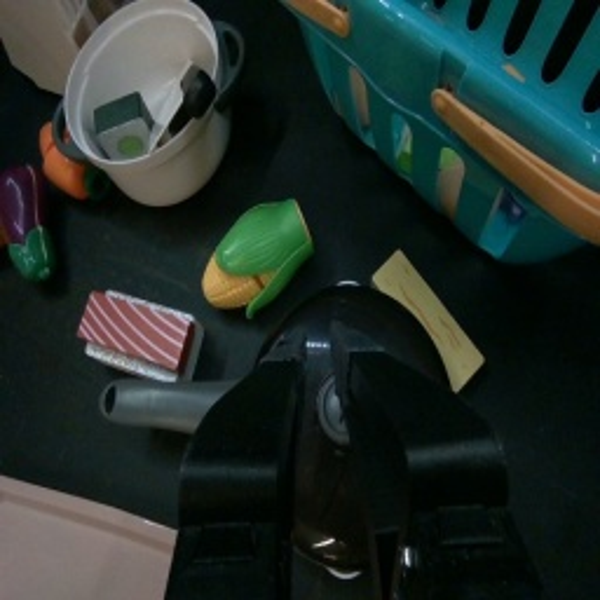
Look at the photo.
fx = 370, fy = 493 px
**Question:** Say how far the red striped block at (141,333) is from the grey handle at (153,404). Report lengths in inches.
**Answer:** 1.5

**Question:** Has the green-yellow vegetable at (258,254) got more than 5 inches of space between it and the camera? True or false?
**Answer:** true

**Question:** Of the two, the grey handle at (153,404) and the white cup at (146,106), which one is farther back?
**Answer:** white cup

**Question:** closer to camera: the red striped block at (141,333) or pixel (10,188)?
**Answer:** red striped block at (141,333)

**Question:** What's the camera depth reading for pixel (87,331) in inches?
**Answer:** 9.3

